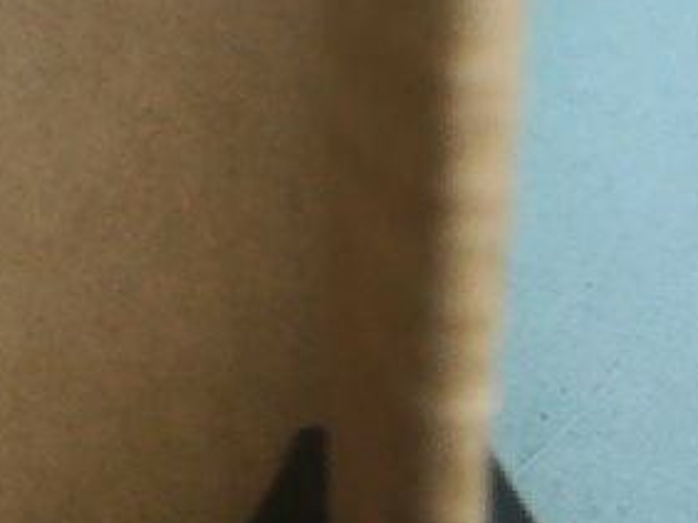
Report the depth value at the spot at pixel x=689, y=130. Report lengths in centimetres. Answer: 35.8
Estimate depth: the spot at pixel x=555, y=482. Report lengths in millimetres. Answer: 338
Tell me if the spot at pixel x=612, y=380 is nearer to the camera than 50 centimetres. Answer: yes
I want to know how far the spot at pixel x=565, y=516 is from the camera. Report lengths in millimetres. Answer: 336
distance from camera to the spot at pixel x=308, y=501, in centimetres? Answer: 10.2
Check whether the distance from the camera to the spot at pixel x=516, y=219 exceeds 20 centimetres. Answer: yes
